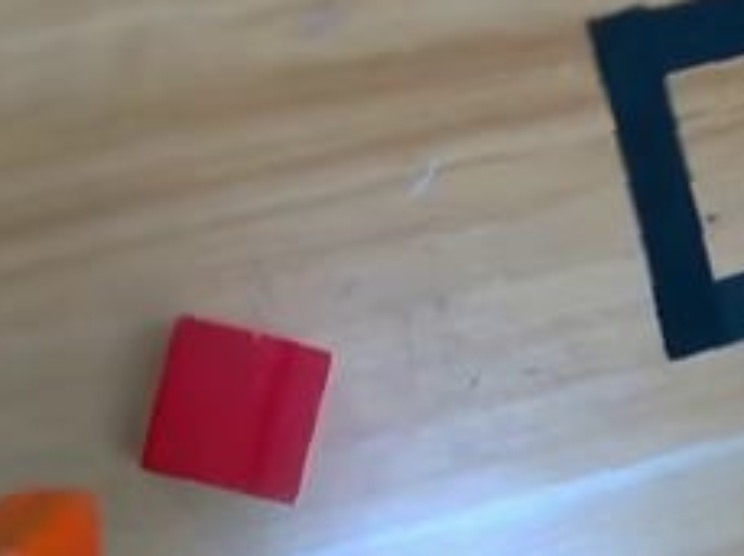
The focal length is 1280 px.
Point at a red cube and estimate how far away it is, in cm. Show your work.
Location: (242, 395)
Edge pixels: (218, 486), (255, 331)
Size in pixels = sqrt((255 - 218)^2 + (486 - 331)^2) = 159 px
Physical size ≈ 4.0 cm
Depth = focal length * physical size / size in pixels = 1280 * 4.0 / 159 = 32.2 cm
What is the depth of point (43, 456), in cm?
35.1
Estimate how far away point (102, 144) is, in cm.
35.2
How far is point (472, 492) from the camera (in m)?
0.373
